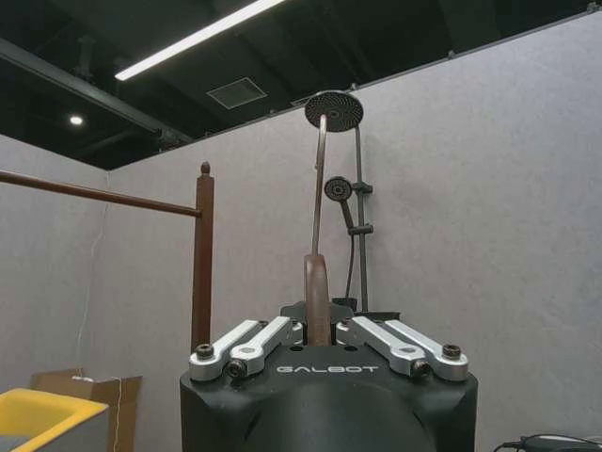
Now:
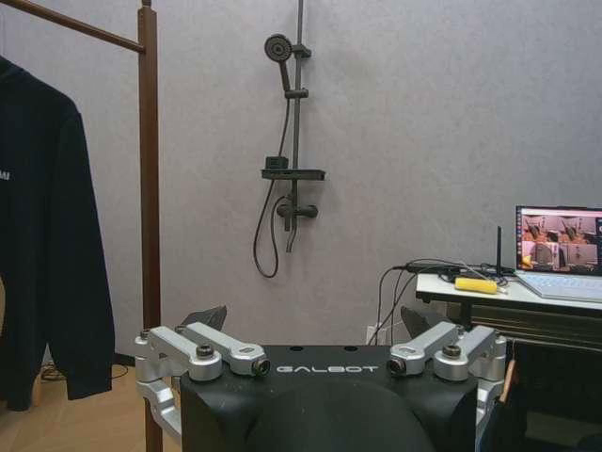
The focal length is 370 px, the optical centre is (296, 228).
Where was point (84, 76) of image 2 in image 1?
[163, 225]
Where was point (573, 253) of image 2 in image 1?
out of view
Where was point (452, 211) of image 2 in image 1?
[573, 359]
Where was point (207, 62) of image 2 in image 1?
[271, 205]
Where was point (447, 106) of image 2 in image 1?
[536, 232]
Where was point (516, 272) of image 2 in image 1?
out of view
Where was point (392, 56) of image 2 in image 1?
[460, 185]
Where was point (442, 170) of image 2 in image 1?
[546, 307]
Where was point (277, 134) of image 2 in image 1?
[344, 271]
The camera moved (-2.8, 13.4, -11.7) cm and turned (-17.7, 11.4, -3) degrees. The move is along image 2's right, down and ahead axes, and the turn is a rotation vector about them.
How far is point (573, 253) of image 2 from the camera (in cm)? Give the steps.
Same point in image 1: out of view, so can't triangulate
Estimated depth ≈ 122.8 cm
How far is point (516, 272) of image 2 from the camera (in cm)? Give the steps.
Same point in image 1: out of view, so can't triangulate
Estimated depth ≈ 125.4 cm
